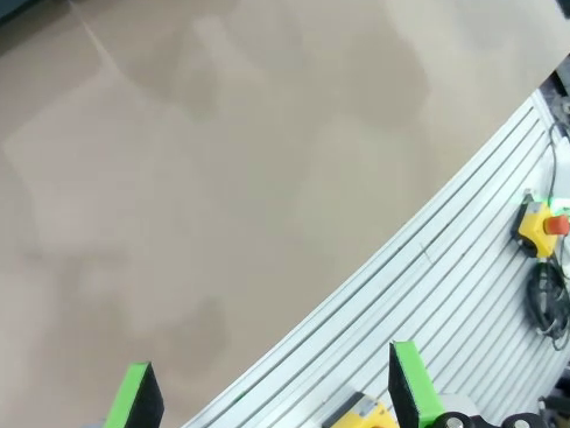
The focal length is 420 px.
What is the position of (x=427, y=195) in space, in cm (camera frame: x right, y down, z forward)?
(15.9, -2.2, 45.6)

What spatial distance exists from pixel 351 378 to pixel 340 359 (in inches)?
1.34

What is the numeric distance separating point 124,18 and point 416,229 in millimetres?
488

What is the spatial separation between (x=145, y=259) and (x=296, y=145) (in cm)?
17.3

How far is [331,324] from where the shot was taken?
548 millimetres

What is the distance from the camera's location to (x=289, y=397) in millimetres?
513

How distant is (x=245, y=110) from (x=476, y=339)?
0.558 m

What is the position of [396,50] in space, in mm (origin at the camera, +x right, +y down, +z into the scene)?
(131, -192, 462)

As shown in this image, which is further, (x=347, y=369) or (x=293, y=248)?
(x=347, y=369)

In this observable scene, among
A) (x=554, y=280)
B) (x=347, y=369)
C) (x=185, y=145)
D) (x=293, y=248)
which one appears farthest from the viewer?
(x=554, y=280)

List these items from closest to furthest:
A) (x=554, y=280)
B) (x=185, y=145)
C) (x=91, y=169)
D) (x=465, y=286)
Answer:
(x=91, y=169)
(x=185, y=145)
(x=465, y=286)
(x=554, y=280)

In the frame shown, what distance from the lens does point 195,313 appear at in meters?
0.340

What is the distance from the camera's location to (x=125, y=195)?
32.7cm

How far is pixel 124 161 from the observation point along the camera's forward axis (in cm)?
32.9

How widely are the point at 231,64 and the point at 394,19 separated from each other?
0.226 metres

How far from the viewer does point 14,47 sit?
0.968ft

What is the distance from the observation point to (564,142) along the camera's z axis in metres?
0.831

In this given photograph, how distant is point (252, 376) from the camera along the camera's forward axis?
0.497 m

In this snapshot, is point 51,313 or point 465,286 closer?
point 51,313

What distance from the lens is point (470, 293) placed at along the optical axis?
2.170ft

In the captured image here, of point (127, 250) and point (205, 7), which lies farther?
point (205, 7)

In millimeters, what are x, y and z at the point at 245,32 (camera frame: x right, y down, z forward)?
(-37, -177, 385)

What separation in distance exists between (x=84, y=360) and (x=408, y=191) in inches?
14.05
